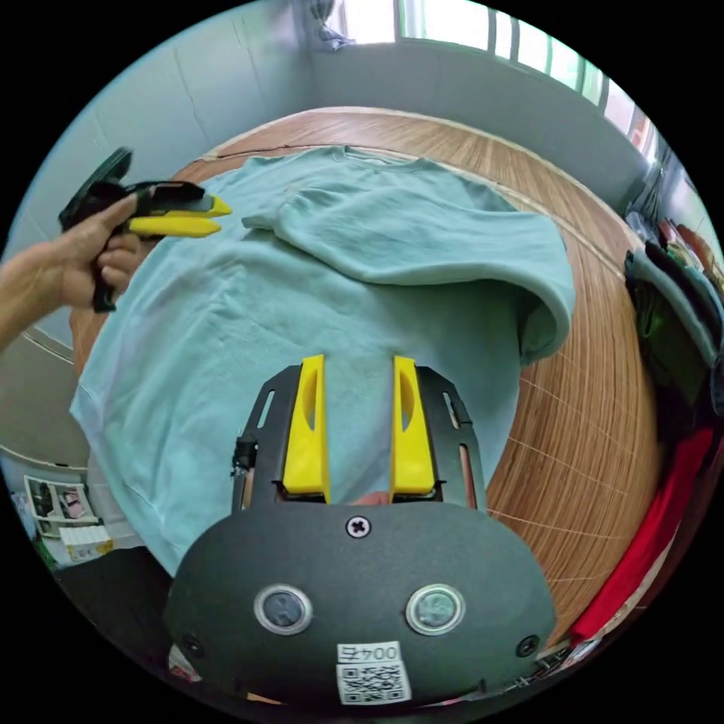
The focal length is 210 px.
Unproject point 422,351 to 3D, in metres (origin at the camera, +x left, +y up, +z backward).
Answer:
(-0.051, 0.015, -0.175)

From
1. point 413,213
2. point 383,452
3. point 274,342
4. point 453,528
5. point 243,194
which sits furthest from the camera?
point 243,194

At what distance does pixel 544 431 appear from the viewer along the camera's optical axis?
154 mm

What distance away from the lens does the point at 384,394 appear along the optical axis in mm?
166

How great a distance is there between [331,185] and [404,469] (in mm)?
341

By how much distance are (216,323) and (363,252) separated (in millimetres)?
171

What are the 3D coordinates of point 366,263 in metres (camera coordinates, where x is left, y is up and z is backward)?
(-0.004, 0.101, -0.189)

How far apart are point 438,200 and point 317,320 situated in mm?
238

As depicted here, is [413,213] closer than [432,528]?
No

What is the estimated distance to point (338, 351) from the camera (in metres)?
0.178

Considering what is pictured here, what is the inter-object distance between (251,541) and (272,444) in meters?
0.036

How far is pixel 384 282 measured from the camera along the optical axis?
0.610 feet

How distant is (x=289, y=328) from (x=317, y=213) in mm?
159

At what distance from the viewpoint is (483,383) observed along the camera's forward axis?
16.4 centimetres

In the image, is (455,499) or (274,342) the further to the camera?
(274,342)

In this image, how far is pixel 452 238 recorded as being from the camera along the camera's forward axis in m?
0.211

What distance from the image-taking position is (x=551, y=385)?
167 mm

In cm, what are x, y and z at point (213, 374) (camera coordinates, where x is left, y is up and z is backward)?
(14.2, -0.6, -17.1)

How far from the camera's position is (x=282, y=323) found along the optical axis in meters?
0.185

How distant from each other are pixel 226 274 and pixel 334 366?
17.5cm

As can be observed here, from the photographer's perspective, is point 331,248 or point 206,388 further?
point 331,248

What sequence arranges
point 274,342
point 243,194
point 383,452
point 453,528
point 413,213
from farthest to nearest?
point 243,194
point 413,213
point 274,342
point 383,452
point 453,528

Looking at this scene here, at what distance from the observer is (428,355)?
0.569 ft
